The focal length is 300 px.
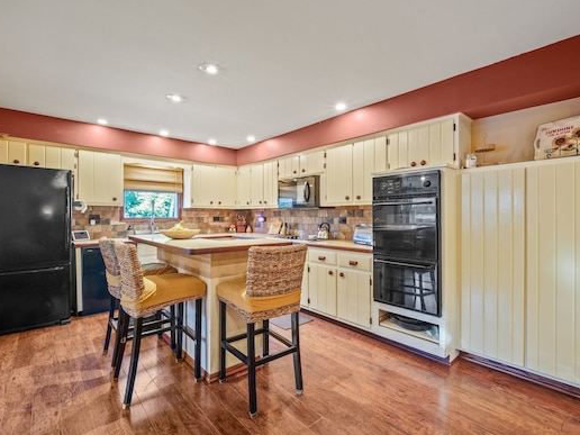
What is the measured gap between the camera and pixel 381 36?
7.01 ft

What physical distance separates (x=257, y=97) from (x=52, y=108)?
244 cm

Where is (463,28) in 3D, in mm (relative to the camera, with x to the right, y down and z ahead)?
(1177, -1279, 2033)

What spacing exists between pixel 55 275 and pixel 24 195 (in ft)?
3.06

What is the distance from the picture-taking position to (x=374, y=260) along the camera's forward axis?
2.99 metres

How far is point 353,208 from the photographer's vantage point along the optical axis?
4021 millimetres

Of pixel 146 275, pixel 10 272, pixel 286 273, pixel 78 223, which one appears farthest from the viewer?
pixel 78 223

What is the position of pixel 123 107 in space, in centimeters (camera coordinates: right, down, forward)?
(-192, -127, 346)

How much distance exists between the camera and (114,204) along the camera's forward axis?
428 cm

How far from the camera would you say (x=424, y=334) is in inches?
107

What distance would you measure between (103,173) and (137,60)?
2318 millimetres

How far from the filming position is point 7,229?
3.11 m

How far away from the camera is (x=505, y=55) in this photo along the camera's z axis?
2.37m

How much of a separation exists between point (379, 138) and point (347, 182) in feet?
2.06

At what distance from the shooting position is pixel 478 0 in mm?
1784

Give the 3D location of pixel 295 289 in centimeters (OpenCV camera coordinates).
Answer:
(3, 49, 204)

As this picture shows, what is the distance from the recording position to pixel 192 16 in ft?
6.31

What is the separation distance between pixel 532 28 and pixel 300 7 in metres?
1.60

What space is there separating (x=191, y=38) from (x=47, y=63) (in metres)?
1.33

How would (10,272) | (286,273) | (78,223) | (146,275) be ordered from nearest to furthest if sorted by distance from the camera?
1. (286,273)
2. (146,275)
3. (10,272)
4. (78,223)

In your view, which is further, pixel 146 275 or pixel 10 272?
pixel 10 272

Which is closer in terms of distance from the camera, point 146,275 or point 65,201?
point 146,275

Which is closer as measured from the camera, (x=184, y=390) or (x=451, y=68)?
(x=184, y=390)
